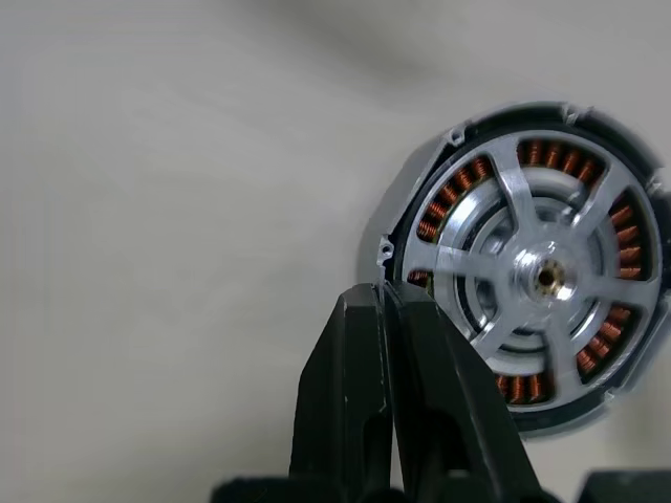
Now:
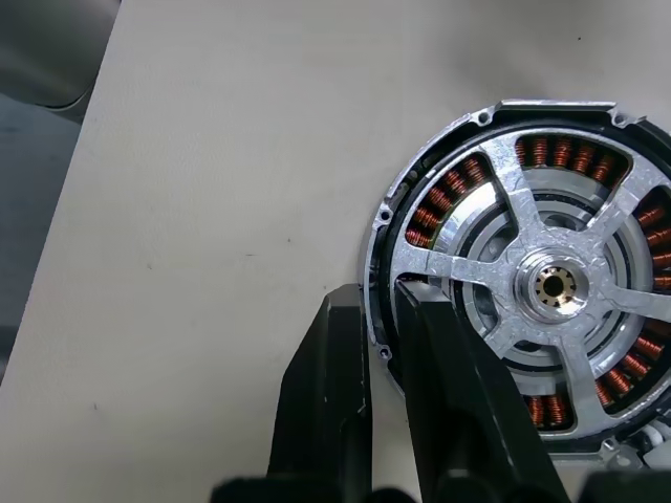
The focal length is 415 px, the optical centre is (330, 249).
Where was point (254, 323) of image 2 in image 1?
[121, 291]
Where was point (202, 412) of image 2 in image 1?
[80, 393]
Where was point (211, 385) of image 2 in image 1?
[85, 362]
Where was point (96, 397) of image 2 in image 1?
out of view
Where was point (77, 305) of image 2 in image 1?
out of view
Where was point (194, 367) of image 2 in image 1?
[64, 347]
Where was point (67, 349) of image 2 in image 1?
out of view
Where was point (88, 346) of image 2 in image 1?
out of view
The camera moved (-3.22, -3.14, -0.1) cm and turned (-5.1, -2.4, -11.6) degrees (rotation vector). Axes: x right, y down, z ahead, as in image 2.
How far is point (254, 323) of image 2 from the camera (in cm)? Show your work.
Same point in image 1: (121, 291)
Lens distortion: small
Without the rotation = (121, 291) rotated by (5.1, 2.4, 11.6) degrees = (142, 213)
Disparity in x = 142 - 254 = -112 px
Pixels from centre = 142 - 330 = -188 px
Depth = (focal length * move right - pixels from centre * move ahead) / disparity = (415 * (-3.22) - (-188) * (-0.1)) / (-112) = (-1336.3 - 18.8) / (-112) = -1355.1 / (-112) = 12.1 cm
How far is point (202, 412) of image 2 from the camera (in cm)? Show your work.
Same point in image 1: (80, 393)
Lens distortion: small
Without the rotation = (80, 393) rotated by (5.1, 2.4, 11.6) degrees = (89, 302)
Disparity in x = 89 - 202 = -113 px
Pixels from centre = 89 - 330 = -241 px
Depth = (focal length * move right - pixels from centre * move ahead) / disparity = (415 * (-3.22) - (-241) * (-0.1)) / (-113) = (-1336.3 - 24.1) / (-113) = -1360.4 / (-113) = 12.0 cm
